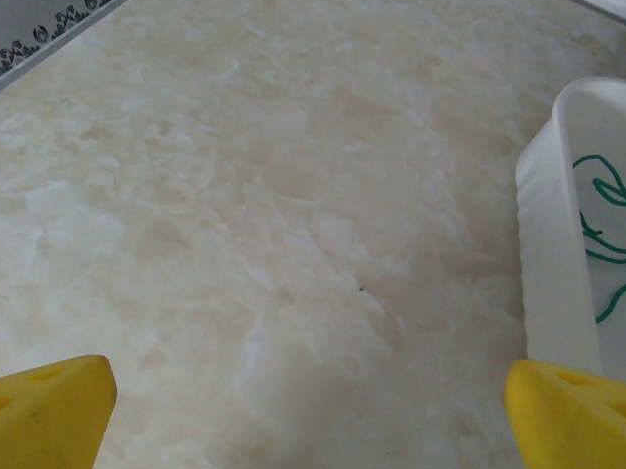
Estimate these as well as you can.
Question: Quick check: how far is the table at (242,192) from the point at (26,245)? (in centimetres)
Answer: About 12.9 cm

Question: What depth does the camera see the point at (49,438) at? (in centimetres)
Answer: About 7.1 cm

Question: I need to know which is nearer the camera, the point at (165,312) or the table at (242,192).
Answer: The point at (165,312)

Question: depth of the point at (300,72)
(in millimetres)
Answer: About 312 mm

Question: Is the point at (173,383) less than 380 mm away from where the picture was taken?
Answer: Yes

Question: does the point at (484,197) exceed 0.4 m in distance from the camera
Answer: No

